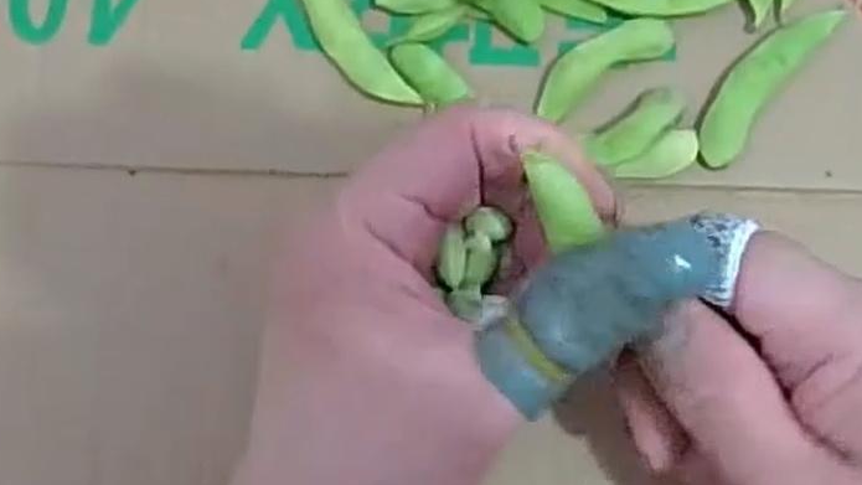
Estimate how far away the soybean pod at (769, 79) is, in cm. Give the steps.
Opposite edges: (830, 9), (707, 168)
Real size ≈ 5.9 cm
Size in pixels = √((830 − 707)² + (168 − 9)²) = 201 px
Focal length ≈ 970 px
Depth = focal length × real size ÷ size in pixels = 970 × 5.9 ÷ 201 = 28.5 cm
